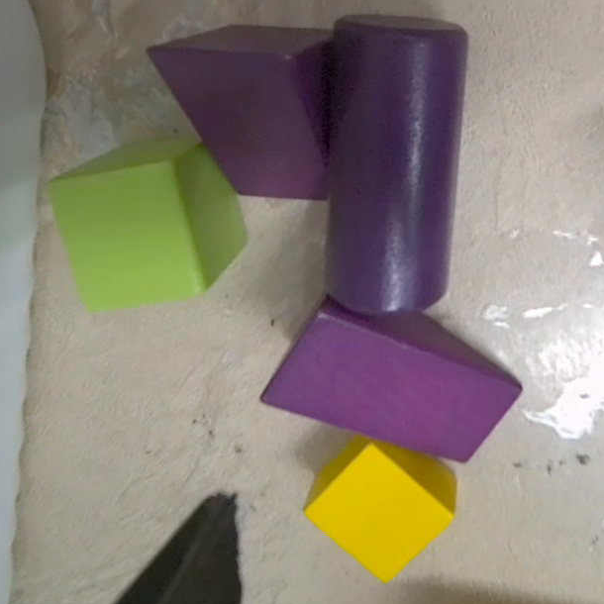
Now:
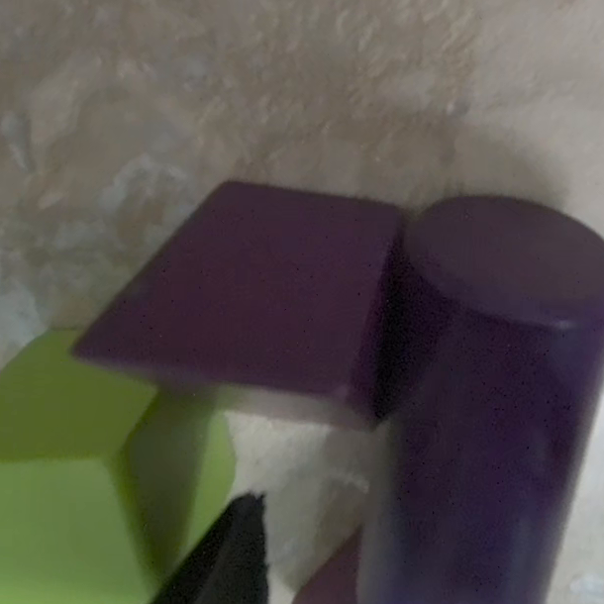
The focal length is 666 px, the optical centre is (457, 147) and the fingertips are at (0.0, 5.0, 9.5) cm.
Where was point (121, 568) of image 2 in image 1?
[180, 245]
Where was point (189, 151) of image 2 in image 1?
[208, 10]
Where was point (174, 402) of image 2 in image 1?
[206, 160]
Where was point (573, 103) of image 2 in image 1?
out of view
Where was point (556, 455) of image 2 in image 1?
[439, 122]
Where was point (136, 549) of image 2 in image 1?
[187, 230]
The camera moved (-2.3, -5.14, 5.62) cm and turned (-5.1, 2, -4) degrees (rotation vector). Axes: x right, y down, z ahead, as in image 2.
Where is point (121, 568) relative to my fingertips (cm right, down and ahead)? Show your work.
Same point in image 1: (180, 245)
Lens distortion: small
Without the rotation = (180, 245) rotated by (5.1, -2, 4) degrees = (150, 166)
Shift in y = 166 - 568 = -402 px
Pixels from centre = 166 - 147 = 19 px
Depth = (focal length * move down - pixels from centre * move ahead) / shift = (666 * (-5.14) - 19 * 5.62) / (-402) = (-3423.24 - 106.78) / (-402) = -3530.02 / (-402) = 8.8 cm
Right of the camera ~ -4.4 cm
Down from the camera ~ 5.2 cm
From the fingertips = (right, down, depth) - fingertips = (-4.4, 5.2, 8.8) - (0.0, 5.0, 9.5) = (-4.4, 0.2, -0.7) cm
If I closed now, would that point be between the fingertips? maybe
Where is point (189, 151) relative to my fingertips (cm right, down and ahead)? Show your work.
Same point in image 1: (208, 10)
Lens distortion: small
Without the rotation = (208, 10) rotated by (5.1, -2, 4) degrees = (187, -74)
Shift in y = -74 - 151 = -225 px
Pixels from centre = -74 - 147 = -221 px
Depth = (focal length * move down - pixels from centre * move ahead) / shift = (666 * (-5.14) - (-221) * 5.62) / (-225) = (-3423.24 - (-1242.02)) / (-225) = -2181.22 / (-225) = 9.7 cm
Right of the camera = (x - centre x) * depth / focal length = (189 - 457) * 9.7 / 666 = -3.9 cm
Down from the camera = (y - centre y) * depth / focal length = (151 - 147) * 9.7 / 666 = 0.1 cm
From the fingertips = (right, down, depth) - fingertips = (-3.9, 0.1, 9.7) - (0.0, 5.0, 9.5) = (-3.9, -4.9, 0.2) cm
If I closed now, would that point be between the fingertips? no
